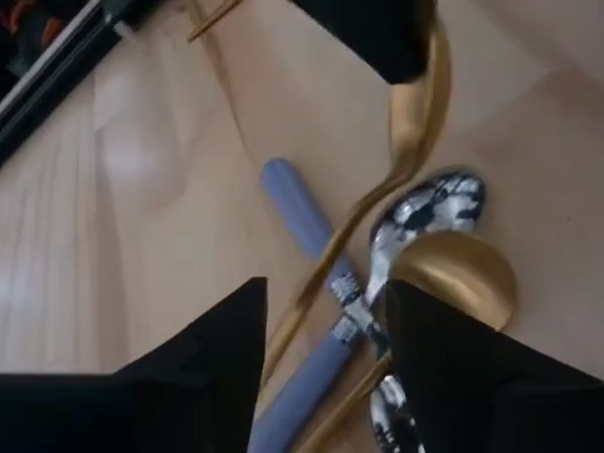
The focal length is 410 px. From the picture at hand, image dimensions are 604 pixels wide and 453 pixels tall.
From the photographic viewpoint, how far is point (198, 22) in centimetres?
34.2

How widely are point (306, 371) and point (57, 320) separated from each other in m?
0.214

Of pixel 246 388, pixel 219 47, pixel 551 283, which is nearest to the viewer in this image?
pixel 246 388

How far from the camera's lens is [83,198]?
1.096 feet

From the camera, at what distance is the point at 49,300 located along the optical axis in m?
0.301

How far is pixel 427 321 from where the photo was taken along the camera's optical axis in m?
0.081

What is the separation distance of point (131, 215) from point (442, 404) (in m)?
0.255

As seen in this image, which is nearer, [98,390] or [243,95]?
[98,390]

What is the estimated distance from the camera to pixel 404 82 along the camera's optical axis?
10.4 cm

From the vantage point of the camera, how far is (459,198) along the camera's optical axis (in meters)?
0.153

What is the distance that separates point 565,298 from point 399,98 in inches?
3.21

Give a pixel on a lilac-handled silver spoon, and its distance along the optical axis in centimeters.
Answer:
(322, 364), 15.6 centimeters

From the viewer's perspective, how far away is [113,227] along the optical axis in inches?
11.38

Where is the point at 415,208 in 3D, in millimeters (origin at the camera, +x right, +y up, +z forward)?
(44, 7, 159)

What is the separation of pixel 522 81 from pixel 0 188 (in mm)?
531

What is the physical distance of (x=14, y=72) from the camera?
2671 mm

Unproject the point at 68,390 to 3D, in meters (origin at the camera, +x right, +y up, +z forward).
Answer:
(-0.020, -0.014, 0.034)

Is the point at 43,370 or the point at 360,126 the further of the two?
the point at 43,370
